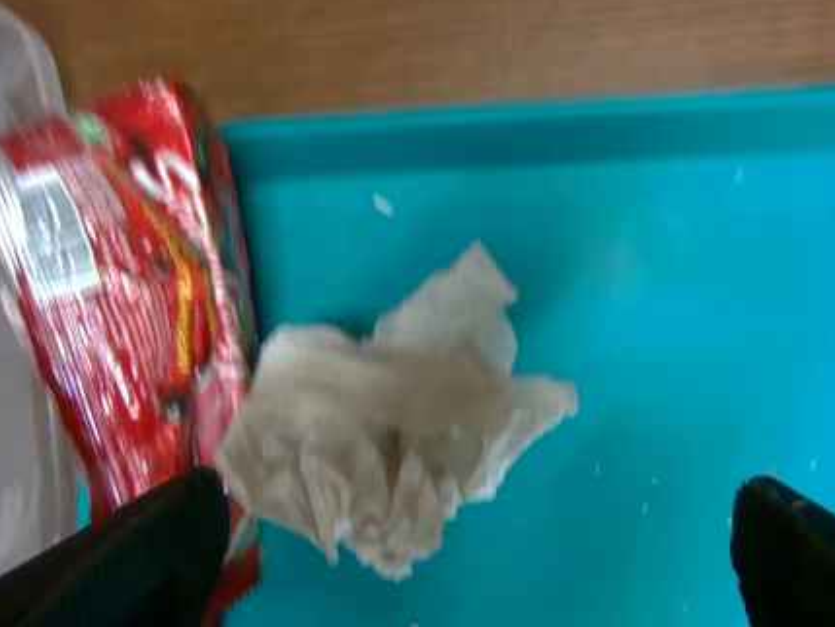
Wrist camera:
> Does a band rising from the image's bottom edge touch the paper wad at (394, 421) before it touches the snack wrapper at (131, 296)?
yes
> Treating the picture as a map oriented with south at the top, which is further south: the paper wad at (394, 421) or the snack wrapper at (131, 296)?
the snack wrapper
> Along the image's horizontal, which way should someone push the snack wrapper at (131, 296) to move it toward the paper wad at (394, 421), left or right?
right
